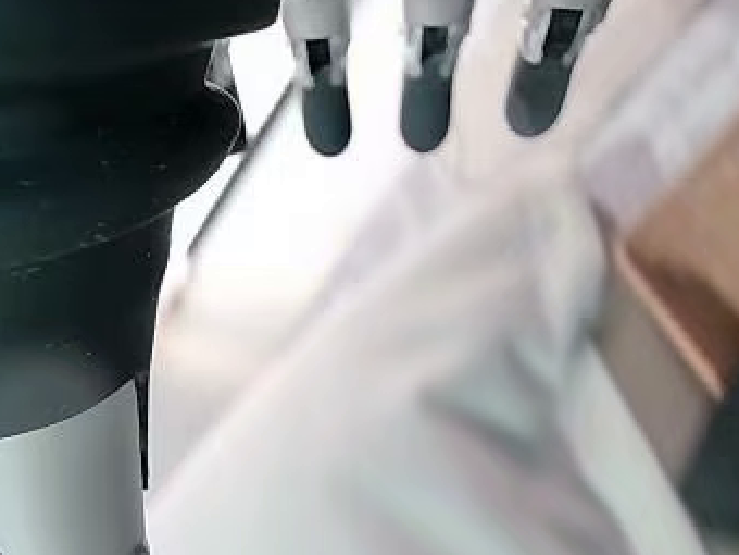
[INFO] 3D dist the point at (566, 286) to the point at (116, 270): 54.1 centimetres
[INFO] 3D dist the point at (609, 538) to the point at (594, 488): 3.6 centimetres
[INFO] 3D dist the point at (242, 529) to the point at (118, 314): 41.9 centimetres
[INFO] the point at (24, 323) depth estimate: 6.0 centimetres
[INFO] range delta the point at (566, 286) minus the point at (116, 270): 50.8 centimetres
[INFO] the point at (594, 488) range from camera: 45.1 centimetres
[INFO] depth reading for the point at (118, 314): 6.6 centimetres
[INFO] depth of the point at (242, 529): 44.6 centimetres
